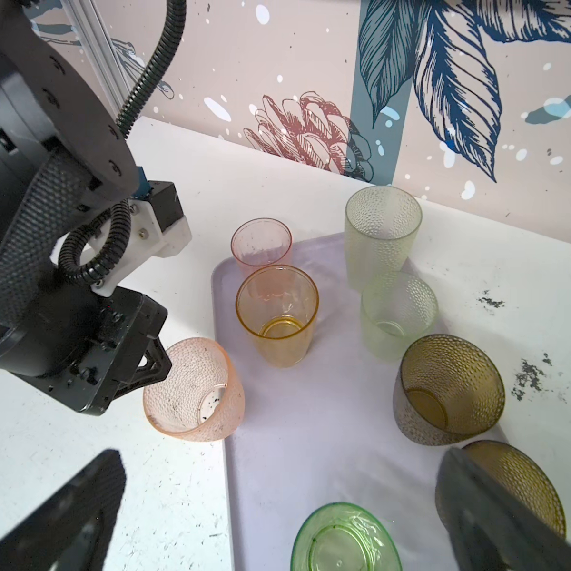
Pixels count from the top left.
[request] If each object's y is its pixel distance from the top edge of the image, which is farther from zero, the tall frosted tumbler at pixel (383, 211) or the amber tumbler at pixel (449, 391)?
[reply] the amber tumbler
[request] If the image centre were the origin and the x-axis pointed left, would the amber tumbler at pixel (449, 391)'s x value be positive or negative?
[reply] negative
[request] To reach the amber tumbler at pixel (449, 391) from the image centre, should the gripper move away from or towards the image's right edge?
[reply] towards
